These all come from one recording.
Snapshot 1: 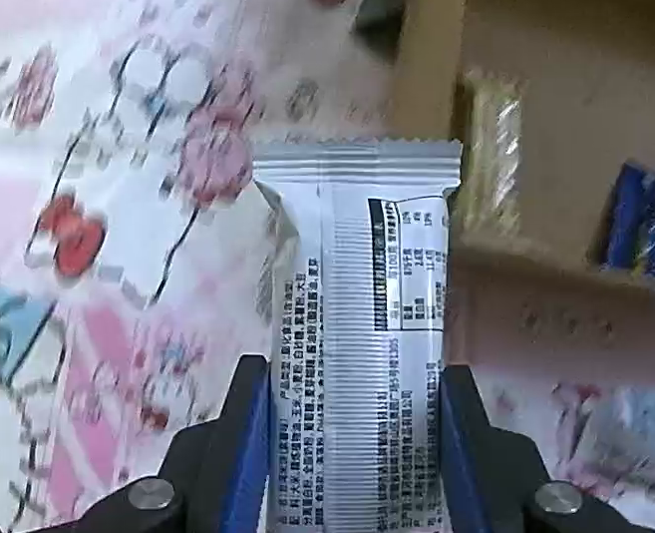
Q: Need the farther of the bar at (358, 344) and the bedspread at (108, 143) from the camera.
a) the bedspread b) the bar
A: a) the bedspread
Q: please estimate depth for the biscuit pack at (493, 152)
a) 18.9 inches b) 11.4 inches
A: b) 11.4 inches
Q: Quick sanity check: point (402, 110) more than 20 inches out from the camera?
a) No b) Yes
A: a) No
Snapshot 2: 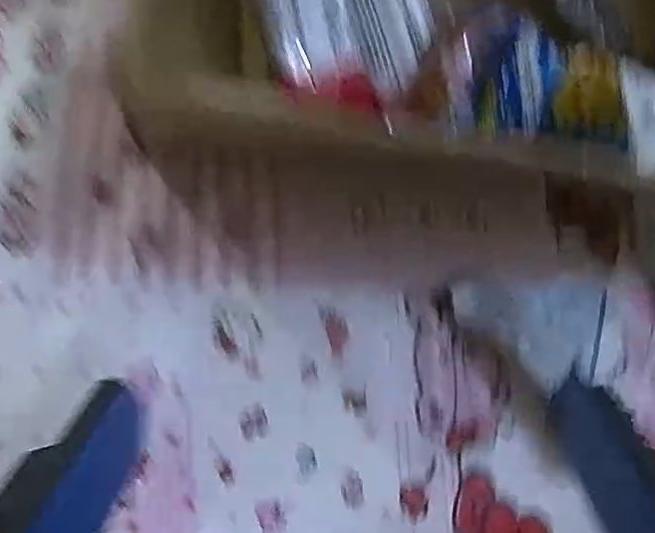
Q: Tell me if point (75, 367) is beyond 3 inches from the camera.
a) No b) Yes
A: b) Yes
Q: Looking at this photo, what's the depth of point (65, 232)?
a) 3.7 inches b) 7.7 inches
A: b) 7.7 inches
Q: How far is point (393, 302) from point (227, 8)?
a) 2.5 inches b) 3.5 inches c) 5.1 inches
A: c) 5.1 inches
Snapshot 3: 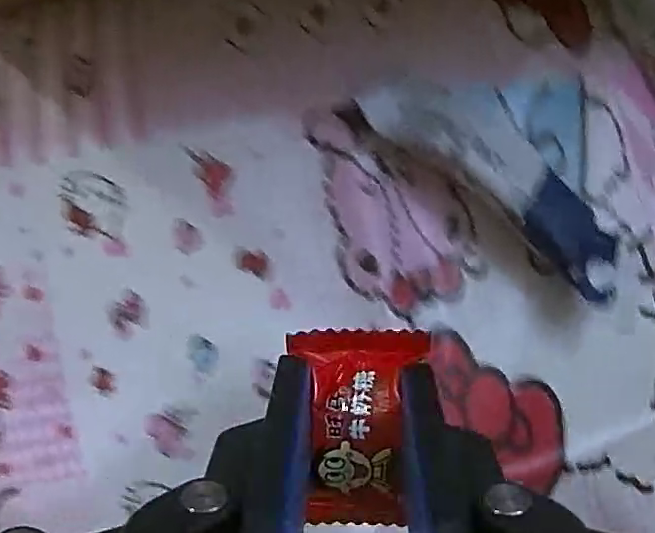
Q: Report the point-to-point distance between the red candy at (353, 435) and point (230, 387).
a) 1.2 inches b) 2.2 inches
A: b) 2.2 inches
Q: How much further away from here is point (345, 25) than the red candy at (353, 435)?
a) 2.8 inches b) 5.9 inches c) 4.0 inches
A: a) 2.8 inches
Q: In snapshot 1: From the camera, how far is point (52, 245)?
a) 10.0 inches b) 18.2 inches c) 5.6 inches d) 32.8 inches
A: a) 10.0 inches
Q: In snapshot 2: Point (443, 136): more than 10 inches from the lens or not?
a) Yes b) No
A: b) No
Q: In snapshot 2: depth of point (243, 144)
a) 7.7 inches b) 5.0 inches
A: a) 7.7 inches
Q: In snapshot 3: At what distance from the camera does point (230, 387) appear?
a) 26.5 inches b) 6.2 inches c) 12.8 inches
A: b) 6.2 inches
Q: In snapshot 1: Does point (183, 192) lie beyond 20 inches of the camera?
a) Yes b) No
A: b) No
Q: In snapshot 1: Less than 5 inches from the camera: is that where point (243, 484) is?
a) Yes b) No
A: a) Yes
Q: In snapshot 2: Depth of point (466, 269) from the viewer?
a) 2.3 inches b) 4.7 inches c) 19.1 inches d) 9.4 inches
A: d) 9.4 inches
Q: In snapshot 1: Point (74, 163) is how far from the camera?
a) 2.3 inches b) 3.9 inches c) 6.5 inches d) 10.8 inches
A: d) 10.8 inches
